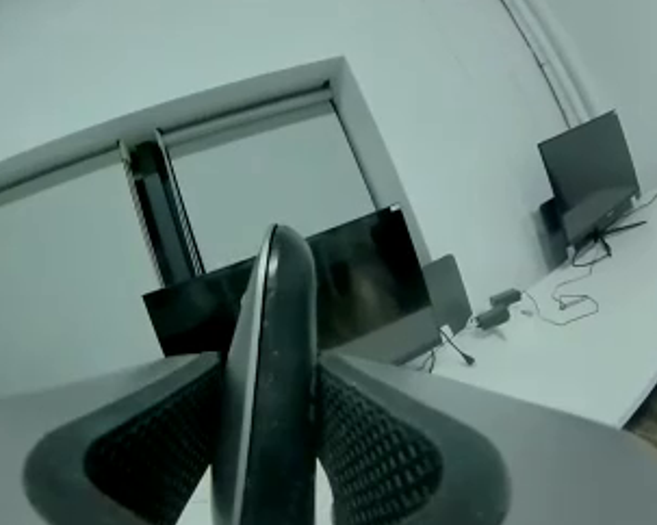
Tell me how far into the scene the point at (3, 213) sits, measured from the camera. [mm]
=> about 813 mm
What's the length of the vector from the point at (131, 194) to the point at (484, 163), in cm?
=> about 130.8 cm
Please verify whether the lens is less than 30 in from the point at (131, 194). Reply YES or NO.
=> NO
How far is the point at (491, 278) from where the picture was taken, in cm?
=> about 118.9 cm
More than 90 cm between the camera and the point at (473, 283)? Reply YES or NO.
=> YES
